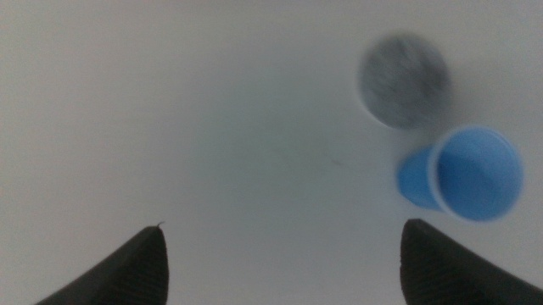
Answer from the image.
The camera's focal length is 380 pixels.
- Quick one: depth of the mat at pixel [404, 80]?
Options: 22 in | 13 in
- 13 in
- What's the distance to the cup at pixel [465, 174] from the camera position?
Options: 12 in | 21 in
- 12 in
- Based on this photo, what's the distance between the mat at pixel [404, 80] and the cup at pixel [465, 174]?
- 4 in
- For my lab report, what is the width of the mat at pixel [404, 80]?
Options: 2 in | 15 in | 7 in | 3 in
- 3 in
